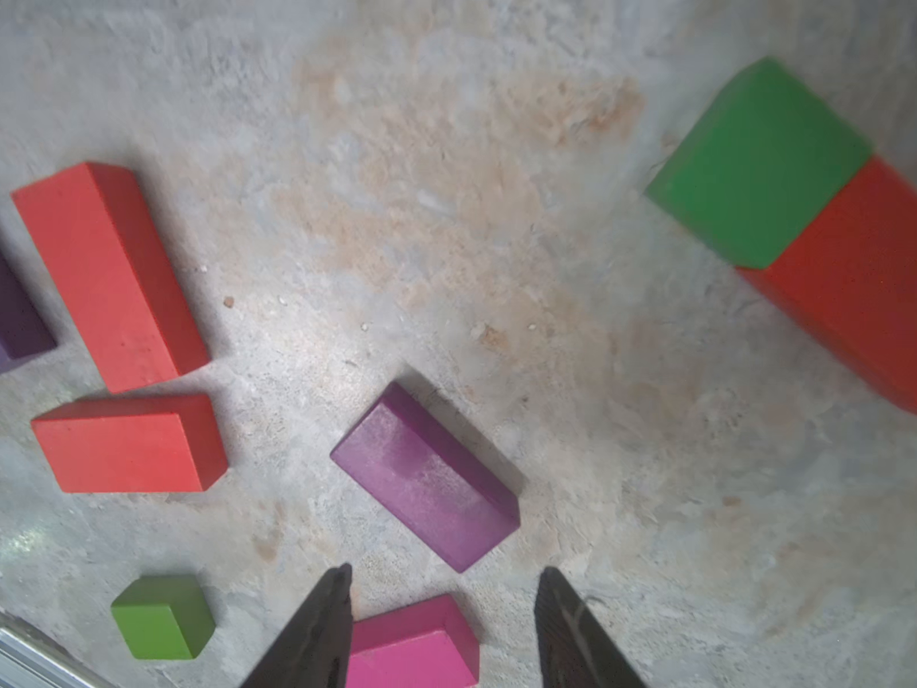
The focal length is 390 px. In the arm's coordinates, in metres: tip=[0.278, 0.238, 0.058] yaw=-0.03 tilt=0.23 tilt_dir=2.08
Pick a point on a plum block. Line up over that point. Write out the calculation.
Plum block: at (423, 477)
Going straight down, the gripper lands at: (456, 500)
Offset right in the image ≈ -0.011 m
Offset up in the image ≈ 0.008 m
Image right, in the arm's axes = (cos(yaw), sin(yaw)) = (cos(-0.03), sin(-0.03)) = (1.000, -0.030)
Image up, in the arm's axes = (-sin(yaw), cos(yaw)) = (0.030, 1.000)
Move = offset right · image right + offset up · image up = -0.011 · (1.000, -0.030) + 0.008 · (0.030, 1.000) = (-0.011, 0.008) m
New position = tip + move = (0.278, 0.238) + (-0.011, 0.008) = (0.267, 0.246) m
Distance to move = √((-0.011)² + 0.008²) = 0.014 m
Lined up to begin with (within 0.02 m)? 0.014 < 0.02, so yes
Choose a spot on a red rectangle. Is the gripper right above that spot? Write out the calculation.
Red rectangle: at (887, 285)
Going straight down, the gripper lands at: (456, 500)
Offset right in the image ≈ 0.102 m
Offset up in the image ≈ 0.067 m
Image right, in the arm's axes = (cos(yaw), sin(yaw)) = (cos(-0.03), sin(-0.03)) = (1.000, -0.030)
Image up, in the arm's axes = (-sin(yaw), cos(yaw)) = (0.030, 1.000)
Move = offset right · image right + offset up · image up = 0.102 · (1.000, -0.030) + 0.067 · (0.030, 1.000) = (0.104, 0.064) m
New position = tip + move = (0.278, 0.238) + (0.104, 0.064) = (0.382, 0.302) m
Distance to move = √(0.104² + 0.064²) = 0.122 m
Lined up (within 0.02 m)? 0.122 ≥ 0.02, so no
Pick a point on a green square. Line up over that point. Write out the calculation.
Green square: at (764, 161)
Going straight down, the gripper lands at: (456, 500)
Offset right in the image ≈ 0.069 m
Offset up in the image ≈ 0.092 m
Image right, in the arm's axes = (cos(yaw), sin(yaw)) = (cos(-0.03), sin(-0.03)) = (1.000, -0.030)
Image up, in the arm's axes = (-sin(yaw), cos(yaw)) = (0.030, 1.000)
Move = offset right · image right + offset up · image up = 0.069 · (1.000, -0.030) + 0.092 · (0.030, 1.000) = (0.072, 0.090) m
New position = tip + move = (0.278, 0.238) + (0.072, 0.090) = (0.350, 0.328) m
Distance to move = √(0.072² + 0.090²) = 0.115 m
Lined up to begin with (within 0.02 m)? 0.115 ≥ 0.02, so no
